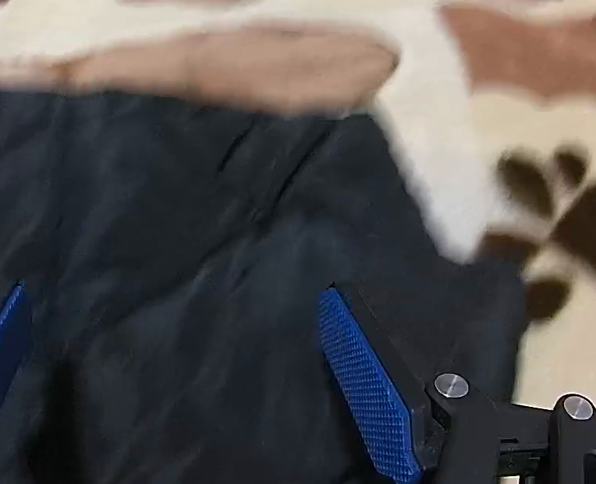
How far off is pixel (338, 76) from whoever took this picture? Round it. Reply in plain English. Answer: From the lens, pixel (338, 76) is about 0.31m away.
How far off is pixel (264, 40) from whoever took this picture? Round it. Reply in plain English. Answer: From the lens, pixel (264, 40) is about 0.34m away.
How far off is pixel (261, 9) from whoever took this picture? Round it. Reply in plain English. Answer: From the lens, pixel (261, 9) is about 0.36m away.
